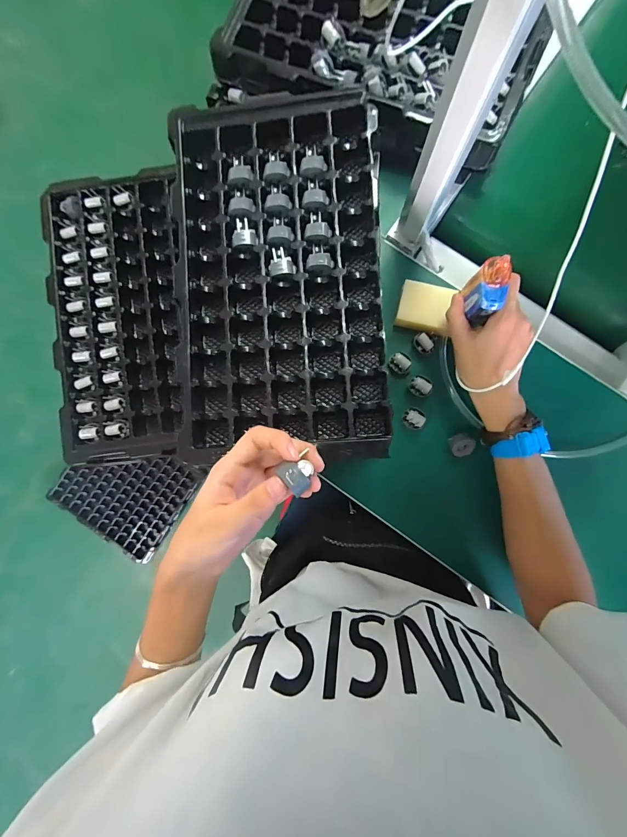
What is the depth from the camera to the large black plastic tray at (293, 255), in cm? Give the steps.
Opposite edges: (315, 93), (333, 459)
Real size across the view ≈ 36.6 cm
Apparent size = √((333 - 315)² + (459 - 93)²) = 366 px
Focal length ≈ 340 px
Distance from the camera = focal length × real size / apparent size = 340 × 36.6 / 366 = 34.0 cm
